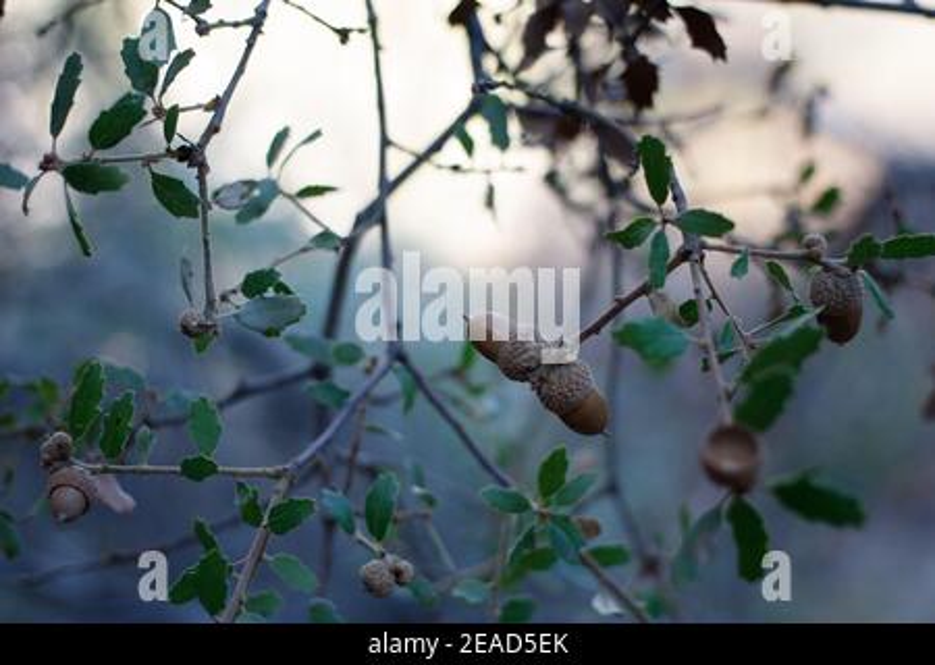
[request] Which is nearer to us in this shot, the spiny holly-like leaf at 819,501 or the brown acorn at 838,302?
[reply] spiny holly-like leaf
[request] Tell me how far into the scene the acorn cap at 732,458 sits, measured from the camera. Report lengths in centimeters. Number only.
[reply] 40.1
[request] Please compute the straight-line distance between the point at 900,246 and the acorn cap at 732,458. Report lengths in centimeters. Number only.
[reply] 11.3
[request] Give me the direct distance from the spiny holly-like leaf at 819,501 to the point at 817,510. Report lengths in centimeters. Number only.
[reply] 0.2
